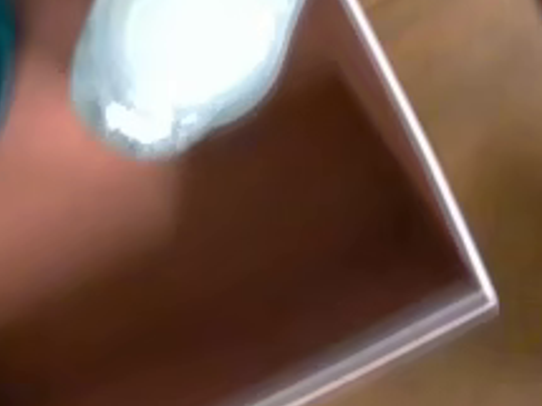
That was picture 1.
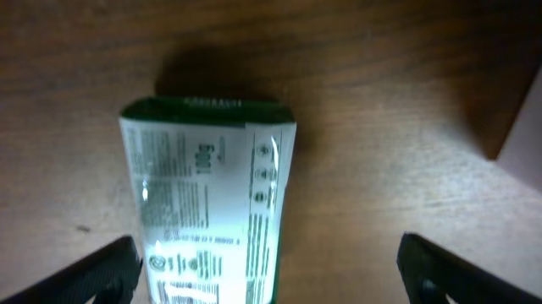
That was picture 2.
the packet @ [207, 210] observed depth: 9.7 centimeters
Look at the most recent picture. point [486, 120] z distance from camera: 11.6 centimeters
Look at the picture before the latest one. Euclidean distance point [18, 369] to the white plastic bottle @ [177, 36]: 23.5 centimeters
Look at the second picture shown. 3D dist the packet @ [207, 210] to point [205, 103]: 3.8 centimeters
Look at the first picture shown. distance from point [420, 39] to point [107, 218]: 14.2 centimeters
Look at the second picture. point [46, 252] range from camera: 14.2 centimeters
